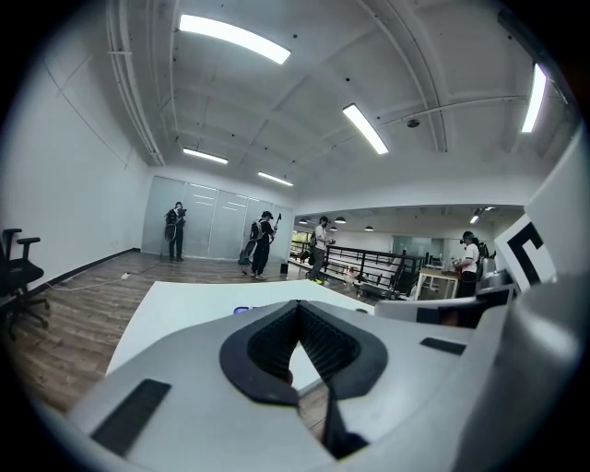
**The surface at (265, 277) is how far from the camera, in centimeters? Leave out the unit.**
332

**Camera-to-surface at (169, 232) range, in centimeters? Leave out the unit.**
327

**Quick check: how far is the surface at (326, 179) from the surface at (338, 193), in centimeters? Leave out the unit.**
86

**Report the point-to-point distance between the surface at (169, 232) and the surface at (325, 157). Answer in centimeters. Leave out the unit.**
524

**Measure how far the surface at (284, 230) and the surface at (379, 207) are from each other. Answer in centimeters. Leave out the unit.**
360

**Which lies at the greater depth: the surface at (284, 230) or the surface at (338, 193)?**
surface at (284, 230)

